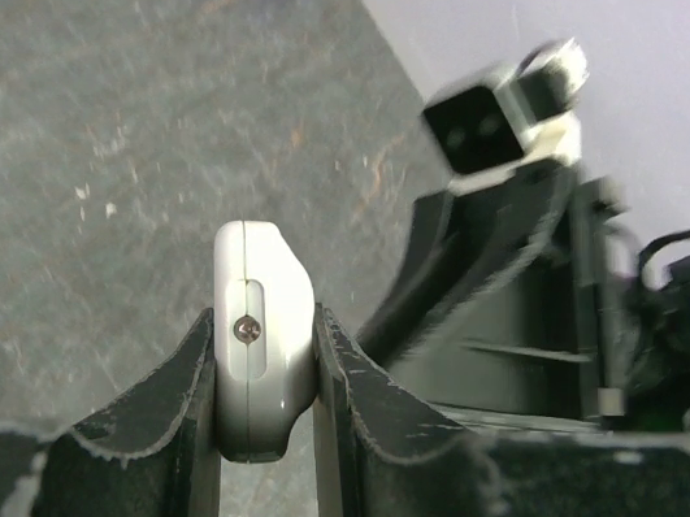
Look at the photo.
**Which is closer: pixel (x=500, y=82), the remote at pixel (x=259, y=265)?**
The remote at pixel (x=259, y=265).

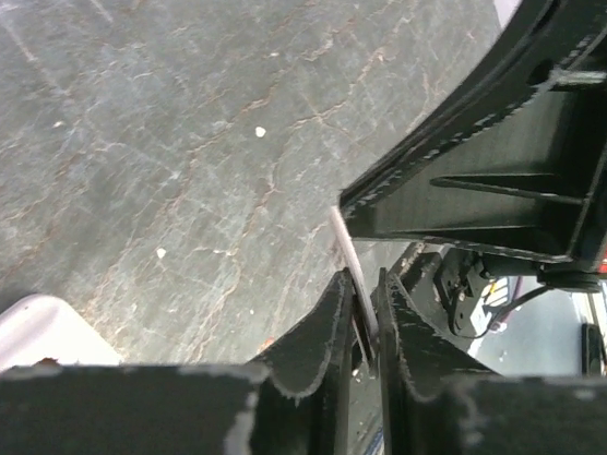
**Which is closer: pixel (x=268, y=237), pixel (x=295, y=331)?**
Pixel (x=295, y=331).

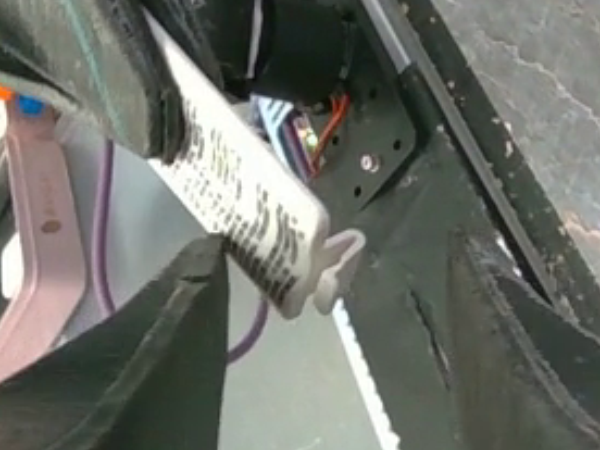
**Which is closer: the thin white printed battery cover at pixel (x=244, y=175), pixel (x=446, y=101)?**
The thin white printed battery cover at pixel (x=244, y=175).

